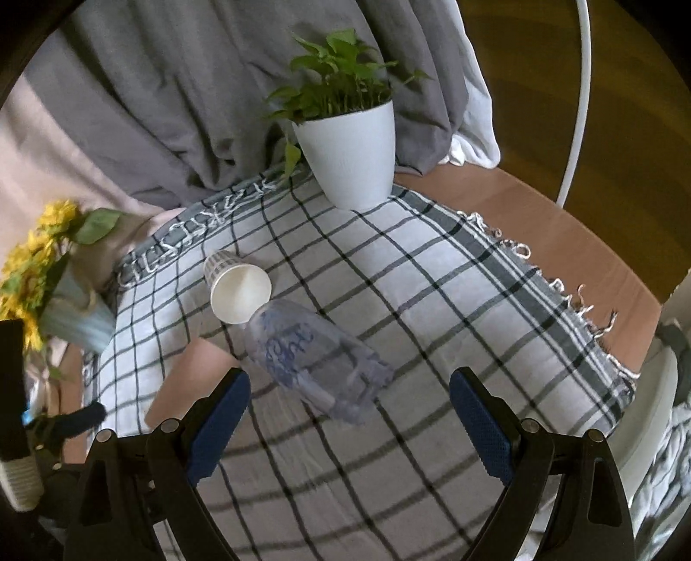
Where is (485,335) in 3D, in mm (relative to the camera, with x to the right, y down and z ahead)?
(132, 38, 230)

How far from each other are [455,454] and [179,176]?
53.9cm

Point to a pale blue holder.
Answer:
(65, 302)

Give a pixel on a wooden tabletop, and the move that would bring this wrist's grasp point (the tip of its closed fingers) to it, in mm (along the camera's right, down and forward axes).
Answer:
(540, 233), offset (269, -125, 165)

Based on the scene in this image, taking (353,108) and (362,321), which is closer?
(362,321)

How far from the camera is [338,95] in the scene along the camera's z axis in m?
0.268

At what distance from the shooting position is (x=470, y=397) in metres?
0.087

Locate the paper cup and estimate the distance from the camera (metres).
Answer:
(238, 289), 0.271 metres

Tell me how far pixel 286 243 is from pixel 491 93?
435 mm

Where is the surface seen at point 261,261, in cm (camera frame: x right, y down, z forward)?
(-12.1, -4.9, 35.3)

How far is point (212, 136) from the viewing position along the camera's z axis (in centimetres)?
32.8

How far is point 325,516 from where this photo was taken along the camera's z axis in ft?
0.536

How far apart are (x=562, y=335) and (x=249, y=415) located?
0.328 m

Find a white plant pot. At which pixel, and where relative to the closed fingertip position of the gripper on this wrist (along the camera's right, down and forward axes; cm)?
[354, 156], offset (0.7, -21.1, 16.9)

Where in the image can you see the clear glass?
(311,350)

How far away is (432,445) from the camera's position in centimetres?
18.5

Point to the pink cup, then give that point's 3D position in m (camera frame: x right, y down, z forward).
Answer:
[190, 380], at (-0.144, 0.077, 0.202)

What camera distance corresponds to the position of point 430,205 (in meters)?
0.343

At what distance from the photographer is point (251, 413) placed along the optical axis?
0.755 feet

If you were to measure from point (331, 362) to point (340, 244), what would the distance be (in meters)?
0.193

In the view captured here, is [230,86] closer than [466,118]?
Yes

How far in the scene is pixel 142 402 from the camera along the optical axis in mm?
253

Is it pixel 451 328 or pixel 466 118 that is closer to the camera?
pixel 451 328
